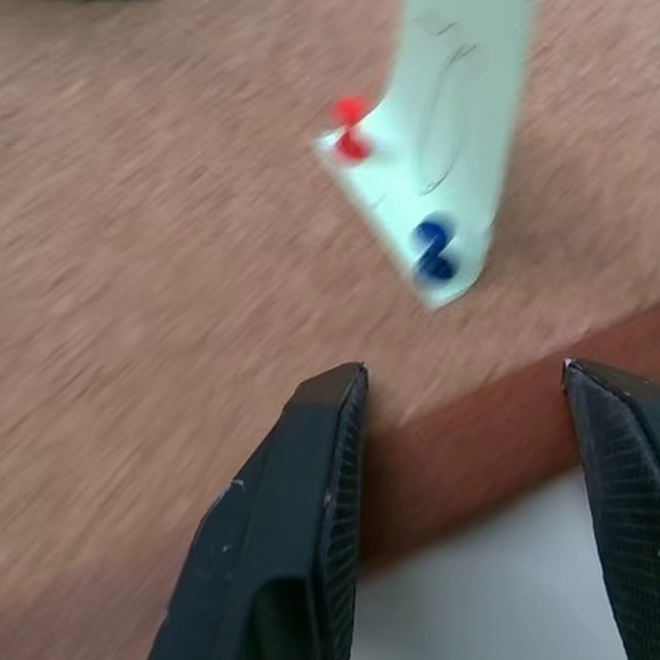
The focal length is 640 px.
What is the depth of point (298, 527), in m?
0.062
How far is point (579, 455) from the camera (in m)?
0.093
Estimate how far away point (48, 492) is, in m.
0.096
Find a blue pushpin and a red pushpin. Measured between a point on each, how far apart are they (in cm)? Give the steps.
Blue pushpin: pixel (434, 268), depth ~ 11.8 cm
Red pushpin: pixel (350, 109), depth ~ 12.8 cm
Gap in the image plane ~ 3.7 cm
Depth gap = 12.8 - 11.8 = 1.0 cm
Total distance = sqrt(gap in the image plane**2 + depth gap**2) = sqrt(3.7**2 + 1.0**2) = 3.8 cm
